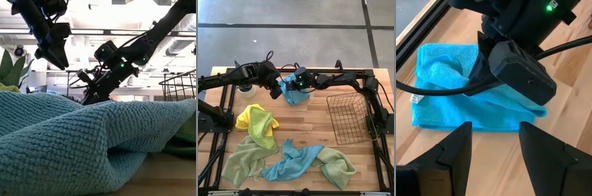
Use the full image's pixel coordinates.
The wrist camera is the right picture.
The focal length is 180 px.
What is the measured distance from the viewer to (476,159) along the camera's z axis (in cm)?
25.5

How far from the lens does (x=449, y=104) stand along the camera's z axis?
0.864 feet

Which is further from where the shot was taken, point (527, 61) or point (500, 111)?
point (500, 111)

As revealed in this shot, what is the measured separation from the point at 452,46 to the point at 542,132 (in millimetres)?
228

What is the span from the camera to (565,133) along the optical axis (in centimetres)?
27.8

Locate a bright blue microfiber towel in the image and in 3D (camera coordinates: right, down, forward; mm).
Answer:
[451, 112], at (-64, 22, 260)

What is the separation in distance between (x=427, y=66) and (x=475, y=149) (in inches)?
5.51

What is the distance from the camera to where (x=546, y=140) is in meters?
0.080

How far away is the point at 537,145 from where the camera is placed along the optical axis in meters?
0.080

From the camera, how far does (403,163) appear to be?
0.796ft

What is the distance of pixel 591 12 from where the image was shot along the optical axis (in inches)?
13.69

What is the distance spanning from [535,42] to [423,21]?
212 mm

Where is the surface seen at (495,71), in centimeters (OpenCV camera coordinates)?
(0.1, -2.0, 13.2)

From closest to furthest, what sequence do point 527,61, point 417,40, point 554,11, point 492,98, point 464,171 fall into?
1. point 464,171
2. point 527,61
3. point 554,11
4. point 492,98
5. point 417,40

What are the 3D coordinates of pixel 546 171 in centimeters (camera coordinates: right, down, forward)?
(2.1, 3.0, 7.3)

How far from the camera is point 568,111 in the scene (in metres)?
0.289

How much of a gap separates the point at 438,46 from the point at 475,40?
0.228ft

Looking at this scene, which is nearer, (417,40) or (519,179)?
(519,179)
